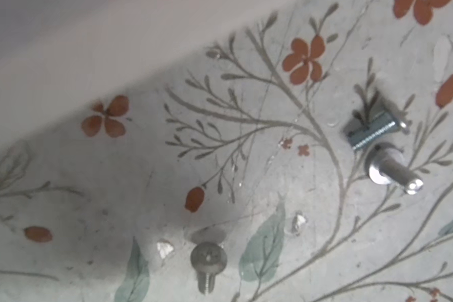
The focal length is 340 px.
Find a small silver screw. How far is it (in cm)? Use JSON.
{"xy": [384, 123], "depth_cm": 10.4}
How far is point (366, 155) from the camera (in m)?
0.108
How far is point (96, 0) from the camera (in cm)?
8.5
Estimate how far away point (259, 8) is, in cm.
8.9
